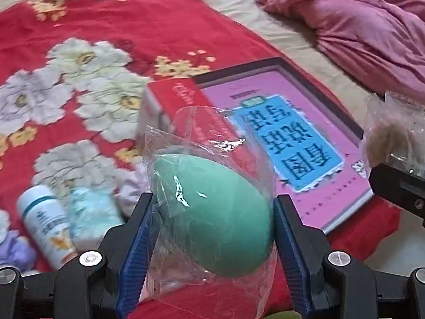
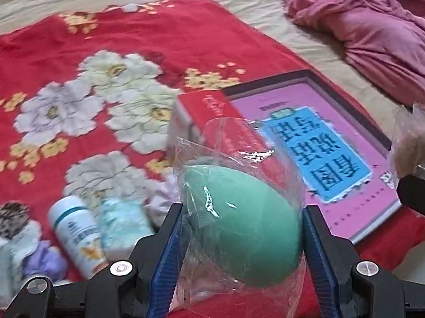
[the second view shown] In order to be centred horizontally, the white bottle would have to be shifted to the right.
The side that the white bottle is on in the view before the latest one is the left.
